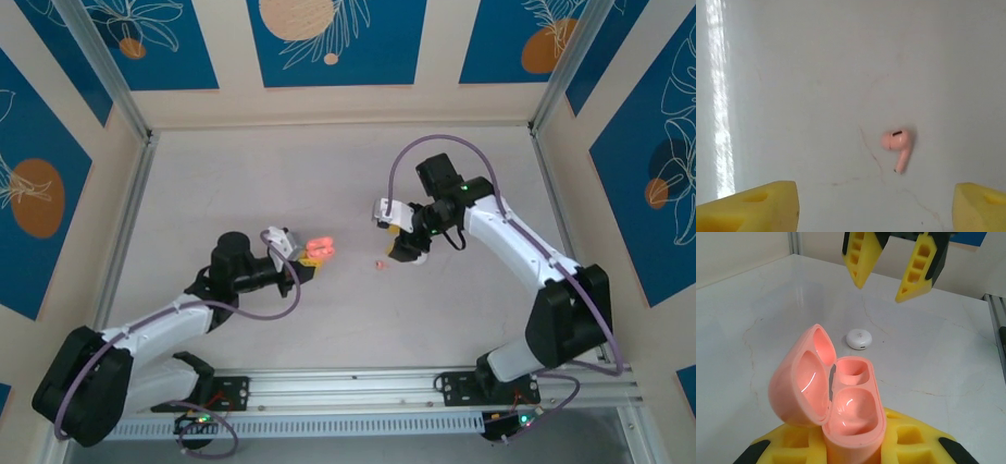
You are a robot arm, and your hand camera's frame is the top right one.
Q1. Distance, please: fingertips to the tiny coral-pink earbud located at (898, 145). In cm, please.
A1. ~14cm

